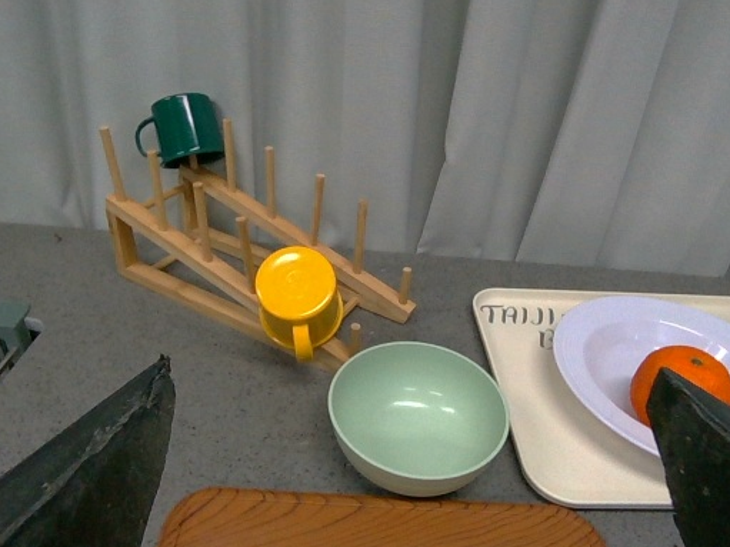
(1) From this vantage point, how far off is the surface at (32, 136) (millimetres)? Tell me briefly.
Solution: The camera is 661 mm from the surface at (32, 136).
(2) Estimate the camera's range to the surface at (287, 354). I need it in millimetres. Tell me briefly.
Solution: I'd estimate 552 mm.
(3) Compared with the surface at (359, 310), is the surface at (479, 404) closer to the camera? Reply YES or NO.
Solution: YES
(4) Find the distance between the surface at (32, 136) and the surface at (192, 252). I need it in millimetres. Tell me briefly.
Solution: Roughly 285 mm.
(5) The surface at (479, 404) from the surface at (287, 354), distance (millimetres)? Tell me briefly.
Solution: Approximately 192 mm.
